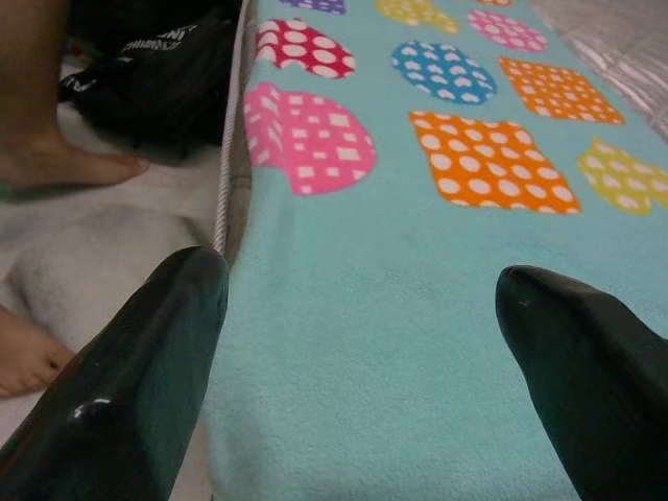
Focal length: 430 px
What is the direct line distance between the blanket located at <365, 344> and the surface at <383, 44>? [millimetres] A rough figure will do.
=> Somewhere around 427 mm.
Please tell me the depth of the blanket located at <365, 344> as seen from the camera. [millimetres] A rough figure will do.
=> Somewhere near 245 mm.
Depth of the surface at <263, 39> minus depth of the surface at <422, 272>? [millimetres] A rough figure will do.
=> About 166 mm further away.
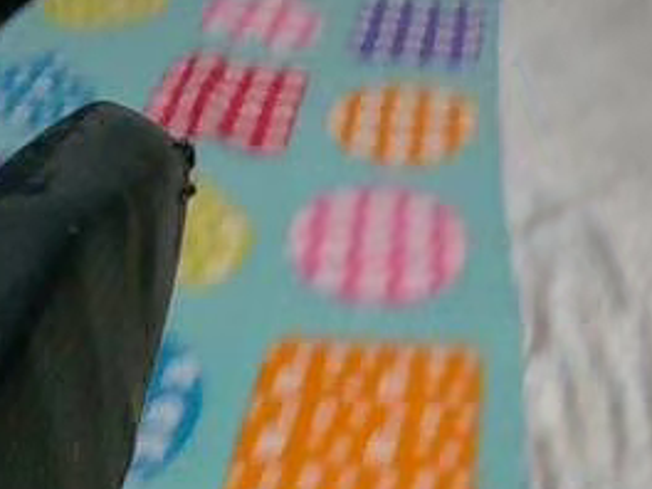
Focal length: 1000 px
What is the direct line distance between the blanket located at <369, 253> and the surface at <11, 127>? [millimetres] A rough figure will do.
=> Somewhere around 333 mm.
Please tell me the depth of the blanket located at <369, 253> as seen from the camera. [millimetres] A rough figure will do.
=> Somewhere near 741 mm.
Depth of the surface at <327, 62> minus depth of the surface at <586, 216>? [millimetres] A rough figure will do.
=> About 179 mm further away.
